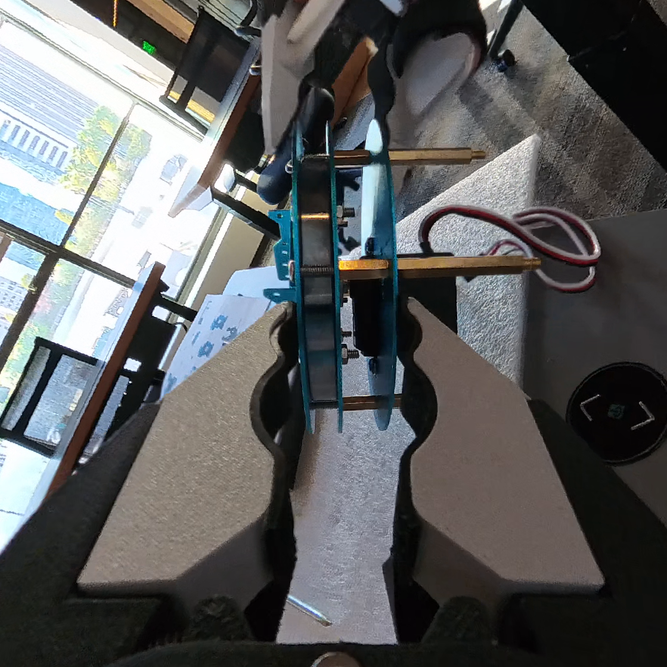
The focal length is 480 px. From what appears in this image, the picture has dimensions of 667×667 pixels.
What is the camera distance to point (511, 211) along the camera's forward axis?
239 millimetres

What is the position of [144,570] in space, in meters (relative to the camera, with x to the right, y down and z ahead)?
(-0.025, 0.032, 0.065)

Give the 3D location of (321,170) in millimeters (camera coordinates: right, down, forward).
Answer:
(-3, -44, 133)

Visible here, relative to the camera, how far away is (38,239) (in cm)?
319.9

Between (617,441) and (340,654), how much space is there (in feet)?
0.42

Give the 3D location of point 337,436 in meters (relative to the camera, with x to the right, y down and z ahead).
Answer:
(0.003, 0.062, 0.282)

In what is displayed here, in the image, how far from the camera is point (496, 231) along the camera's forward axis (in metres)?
0.24

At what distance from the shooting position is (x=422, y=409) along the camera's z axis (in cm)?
9.9

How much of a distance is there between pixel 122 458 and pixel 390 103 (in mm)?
212

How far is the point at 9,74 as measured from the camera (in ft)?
10.24

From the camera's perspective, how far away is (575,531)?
6.7 centimetres

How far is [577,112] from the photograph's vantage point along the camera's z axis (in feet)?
4.34

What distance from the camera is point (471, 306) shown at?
22.9 centimetres

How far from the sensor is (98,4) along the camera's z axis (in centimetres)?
329.9
